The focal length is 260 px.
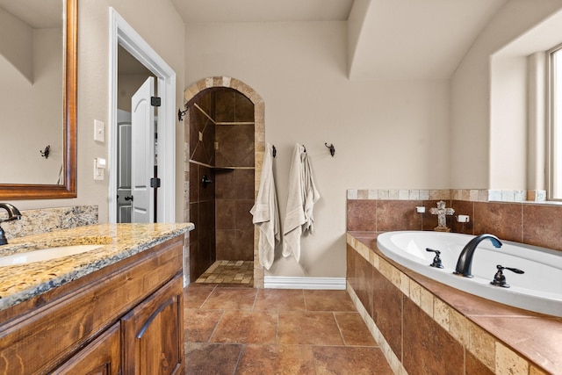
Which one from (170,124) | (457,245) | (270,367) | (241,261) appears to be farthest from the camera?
(241,261)

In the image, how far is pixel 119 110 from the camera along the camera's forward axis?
288cm

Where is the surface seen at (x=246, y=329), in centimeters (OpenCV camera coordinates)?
(-24, 98, 179)

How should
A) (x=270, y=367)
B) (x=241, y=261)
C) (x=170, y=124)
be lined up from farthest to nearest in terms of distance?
(x=241, y=261), (x=170, y=124), (x=270, y=367)

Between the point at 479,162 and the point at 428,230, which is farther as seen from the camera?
the point at 428,230

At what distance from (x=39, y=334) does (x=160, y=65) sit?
2147 millimetres

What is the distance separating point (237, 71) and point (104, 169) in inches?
63.8

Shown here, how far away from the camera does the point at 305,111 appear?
8.22 feet

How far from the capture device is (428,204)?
2471 millimetres

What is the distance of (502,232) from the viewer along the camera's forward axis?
187cm

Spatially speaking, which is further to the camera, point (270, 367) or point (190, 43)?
point (190, 43)

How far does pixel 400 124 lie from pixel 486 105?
65cm

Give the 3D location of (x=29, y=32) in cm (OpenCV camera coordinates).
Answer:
(-100, -62, 104)

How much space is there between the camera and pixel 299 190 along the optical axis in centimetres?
237

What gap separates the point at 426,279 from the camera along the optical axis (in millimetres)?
1149

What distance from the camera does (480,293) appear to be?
944 millimetres

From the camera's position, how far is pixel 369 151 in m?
2.49

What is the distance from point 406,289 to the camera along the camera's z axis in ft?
4.07

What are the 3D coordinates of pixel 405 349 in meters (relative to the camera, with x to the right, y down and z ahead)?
(0.60, 0.78, 1.25)

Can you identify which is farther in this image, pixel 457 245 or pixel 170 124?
pixel 170 124

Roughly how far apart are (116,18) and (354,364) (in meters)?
2.44

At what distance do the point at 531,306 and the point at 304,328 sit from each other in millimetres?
1300

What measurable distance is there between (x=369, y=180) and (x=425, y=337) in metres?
1.61
